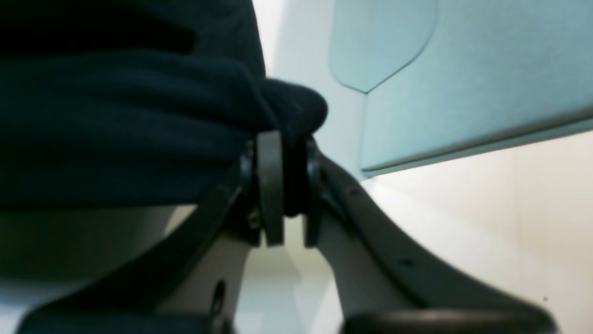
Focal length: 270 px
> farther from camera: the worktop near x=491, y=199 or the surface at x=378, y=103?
I'd go with the worktop near x=491, y=199.
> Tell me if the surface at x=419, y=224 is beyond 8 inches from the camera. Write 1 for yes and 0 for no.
1
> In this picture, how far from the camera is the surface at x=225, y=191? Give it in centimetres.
Approximately 8.4 centimetres.
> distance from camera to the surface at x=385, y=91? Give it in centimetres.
It's roughly 29.3 centimetres from the lens.
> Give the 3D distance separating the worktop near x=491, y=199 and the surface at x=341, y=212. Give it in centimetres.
Estimated: 45.4 centimetres.
